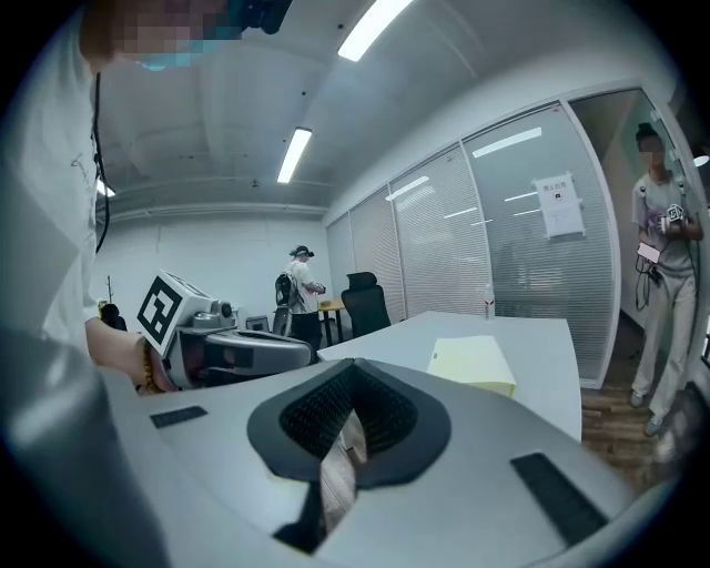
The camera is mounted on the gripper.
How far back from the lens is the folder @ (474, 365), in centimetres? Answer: approx. 42.0 centimetres
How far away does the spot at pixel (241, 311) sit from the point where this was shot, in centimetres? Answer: approx. 290.1 centimetres
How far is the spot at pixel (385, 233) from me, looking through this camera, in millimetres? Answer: approx. 2331 millimetres
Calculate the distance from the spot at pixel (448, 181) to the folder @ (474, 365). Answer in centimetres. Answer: approx. 176.8 centimetres
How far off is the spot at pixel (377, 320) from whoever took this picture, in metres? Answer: approx. 1.572 metres
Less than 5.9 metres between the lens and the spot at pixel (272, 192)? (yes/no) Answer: yes
